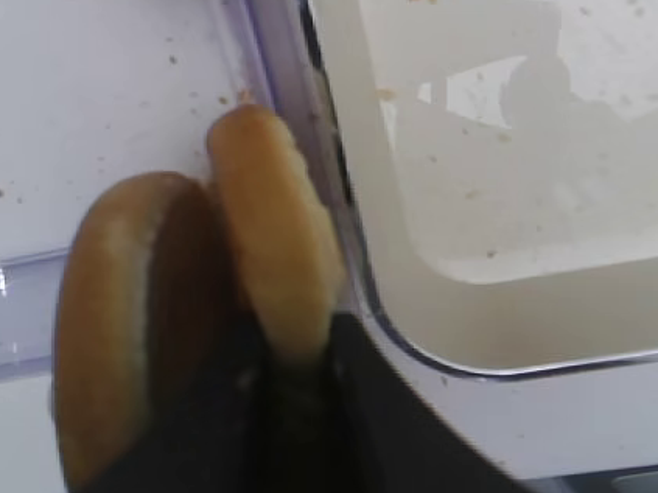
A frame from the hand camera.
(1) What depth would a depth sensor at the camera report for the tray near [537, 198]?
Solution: Approximately 18 centimeters.
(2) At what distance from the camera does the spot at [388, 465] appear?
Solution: Close to 8 centimeters.
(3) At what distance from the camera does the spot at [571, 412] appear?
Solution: It's 22 centimeters away.
